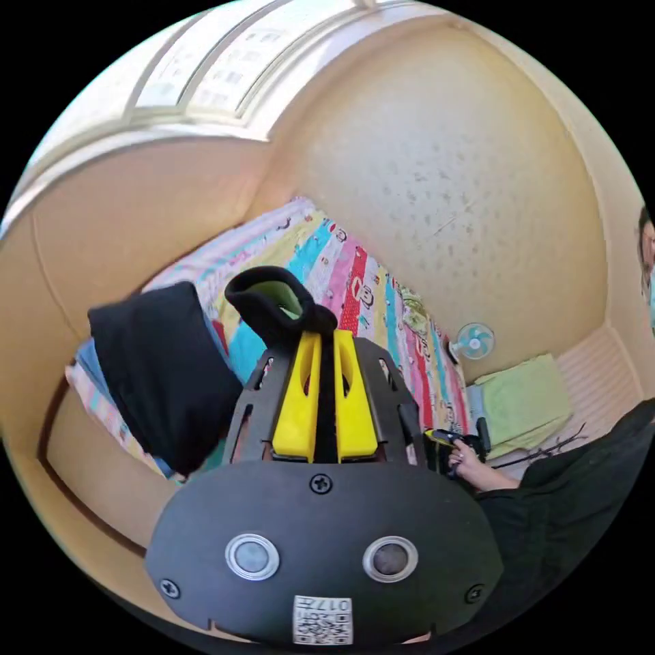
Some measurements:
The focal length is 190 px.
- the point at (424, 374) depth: 108.8 cm.
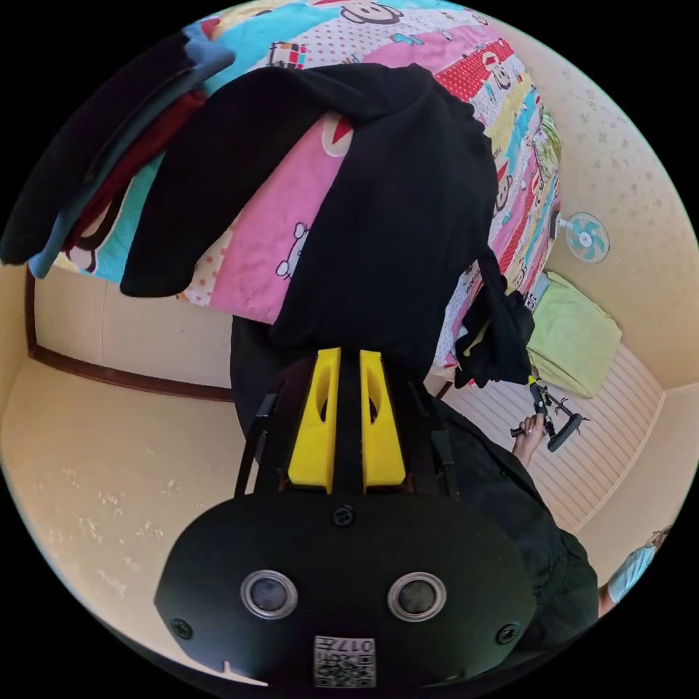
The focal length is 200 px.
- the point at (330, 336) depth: 34.7 cm.
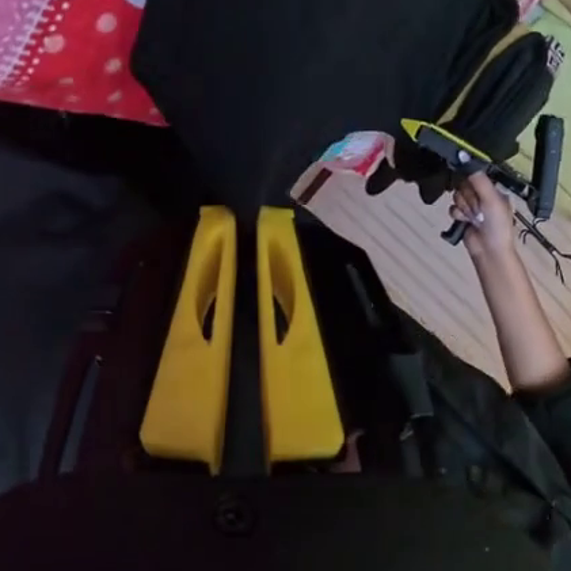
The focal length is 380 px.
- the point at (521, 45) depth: 46.2 cm.
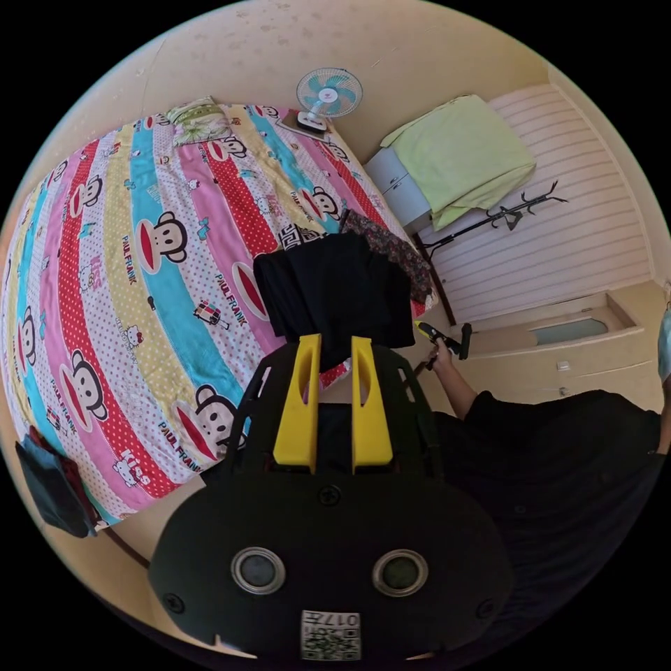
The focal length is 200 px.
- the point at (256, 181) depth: 54.1 cm.
